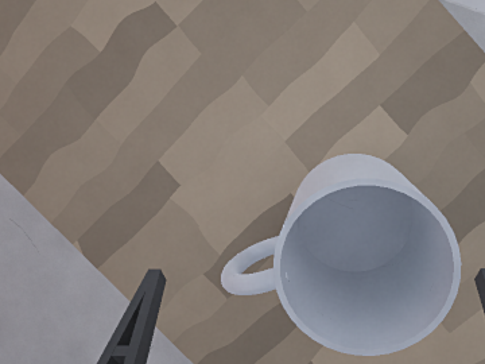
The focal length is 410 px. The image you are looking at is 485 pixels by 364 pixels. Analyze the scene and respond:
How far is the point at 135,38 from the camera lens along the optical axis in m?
0.273

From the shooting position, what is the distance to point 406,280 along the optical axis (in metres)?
0.220

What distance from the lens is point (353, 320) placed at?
0.206m

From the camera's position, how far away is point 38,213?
0.313 m

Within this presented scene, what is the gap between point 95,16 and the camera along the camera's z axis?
276 millimetres

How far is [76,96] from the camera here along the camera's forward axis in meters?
0.289

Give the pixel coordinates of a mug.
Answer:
(357,259)

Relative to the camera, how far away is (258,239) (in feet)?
0.918

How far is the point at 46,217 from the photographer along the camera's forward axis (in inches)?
12.19
